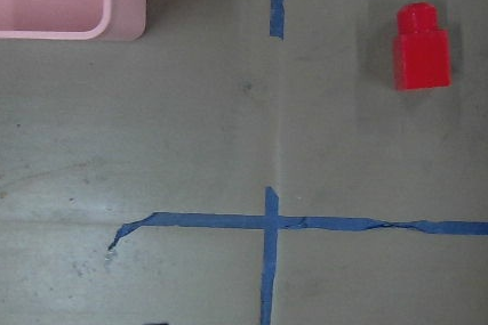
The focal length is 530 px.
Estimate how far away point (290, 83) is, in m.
0.380
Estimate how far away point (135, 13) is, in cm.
33.5
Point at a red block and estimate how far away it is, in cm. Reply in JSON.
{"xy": [421, 42], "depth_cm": 34.5}
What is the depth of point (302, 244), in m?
0.392
